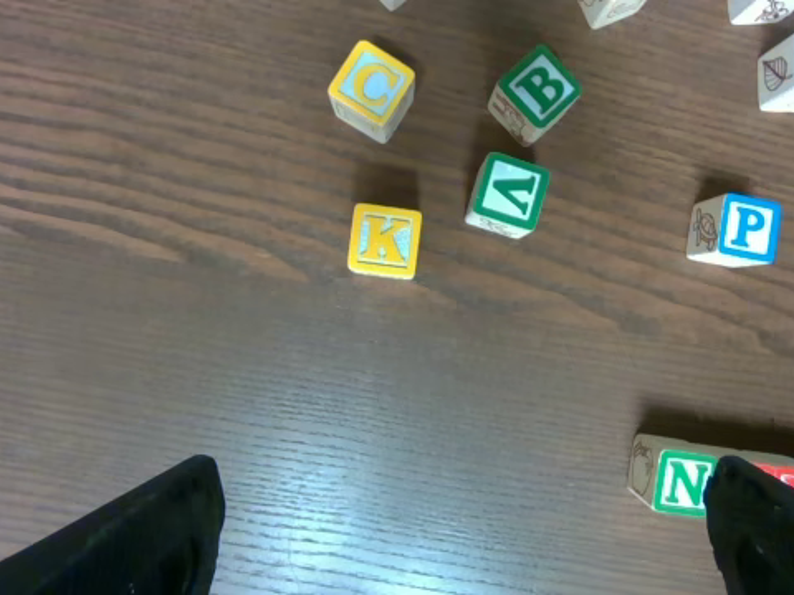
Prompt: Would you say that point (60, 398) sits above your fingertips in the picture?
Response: Yes

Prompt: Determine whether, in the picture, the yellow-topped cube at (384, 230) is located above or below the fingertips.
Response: Above

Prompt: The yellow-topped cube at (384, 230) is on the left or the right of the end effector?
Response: Left

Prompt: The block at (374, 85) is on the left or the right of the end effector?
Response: Left

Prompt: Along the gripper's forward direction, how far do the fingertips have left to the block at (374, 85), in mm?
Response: Approximately 187 millimeters

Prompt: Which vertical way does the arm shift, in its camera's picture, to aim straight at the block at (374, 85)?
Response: Up

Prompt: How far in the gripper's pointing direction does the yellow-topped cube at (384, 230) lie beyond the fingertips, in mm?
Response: Approximately 157 millimeters

